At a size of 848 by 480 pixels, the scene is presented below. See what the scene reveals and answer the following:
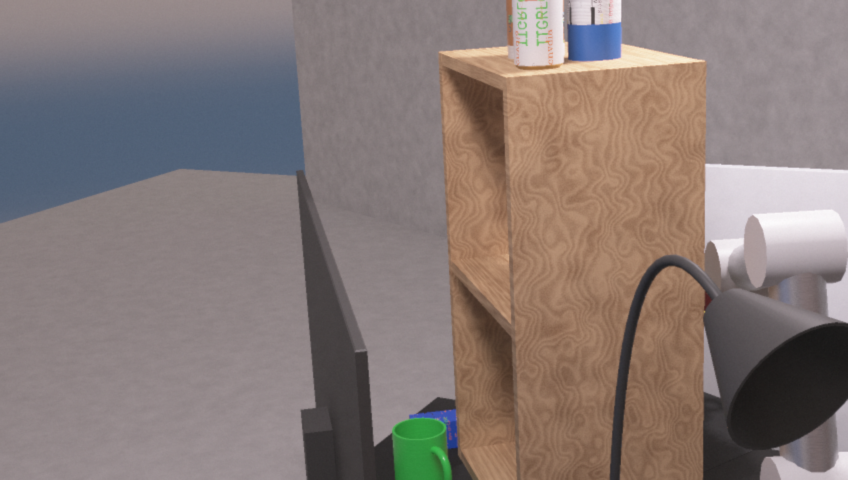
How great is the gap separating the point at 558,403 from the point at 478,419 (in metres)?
0.32

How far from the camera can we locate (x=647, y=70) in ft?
3.98

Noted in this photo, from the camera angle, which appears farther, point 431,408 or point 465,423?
point 431,408

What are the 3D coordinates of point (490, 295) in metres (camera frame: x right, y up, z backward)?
(0.078, -0.065, -1.370)

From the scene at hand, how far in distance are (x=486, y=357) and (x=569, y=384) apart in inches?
11.80

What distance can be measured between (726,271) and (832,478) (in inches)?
12.73

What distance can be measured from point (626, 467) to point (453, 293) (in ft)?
1.13

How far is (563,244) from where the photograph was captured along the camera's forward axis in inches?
48.77

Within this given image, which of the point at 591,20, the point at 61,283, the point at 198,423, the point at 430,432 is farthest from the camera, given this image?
the point at 61,283

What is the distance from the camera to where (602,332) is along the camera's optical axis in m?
1.27

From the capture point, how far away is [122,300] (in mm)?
4822

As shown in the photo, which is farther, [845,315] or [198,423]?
[198,423]

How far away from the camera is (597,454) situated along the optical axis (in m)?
1.31

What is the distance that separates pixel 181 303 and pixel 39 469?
151.0 centimetres

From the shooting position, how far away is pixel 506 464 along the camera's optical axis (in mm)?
1543

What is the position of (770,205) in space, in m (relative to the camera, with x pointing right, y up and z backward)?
(0.543, 0.054, -1.821)

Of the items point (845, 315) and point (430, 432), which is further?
point (845, 315)

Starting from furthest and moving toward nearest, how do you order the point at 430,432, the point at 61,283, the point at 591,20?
the point at 61,283, the point at 430,432, the point at 591,20

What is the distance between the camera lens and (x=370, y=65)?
575.3 centimetres

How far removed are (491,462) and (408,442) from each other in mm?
147

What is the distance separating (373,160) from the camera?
589.8 centimetres

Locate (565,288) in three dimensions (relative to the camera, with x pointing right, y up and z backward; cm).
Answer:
(15.2, -5.2, -125.2)

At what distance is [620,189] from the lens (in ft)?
4.06
